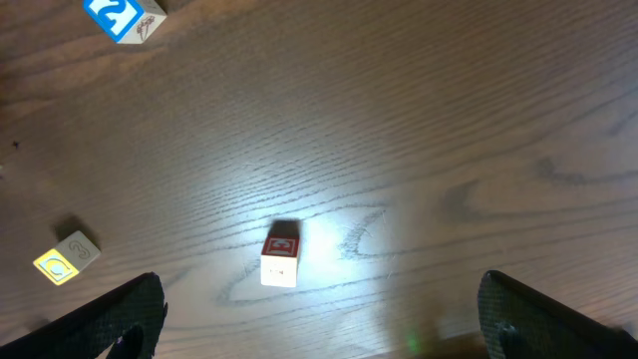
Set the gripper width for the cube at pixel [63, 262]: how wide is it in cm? About 3.0 centimetres.
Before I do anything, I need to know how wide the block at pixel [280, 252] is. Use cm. About 3.0 centimetres.
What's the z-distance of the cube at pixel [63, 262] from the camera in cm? About 27.6 centimetres.
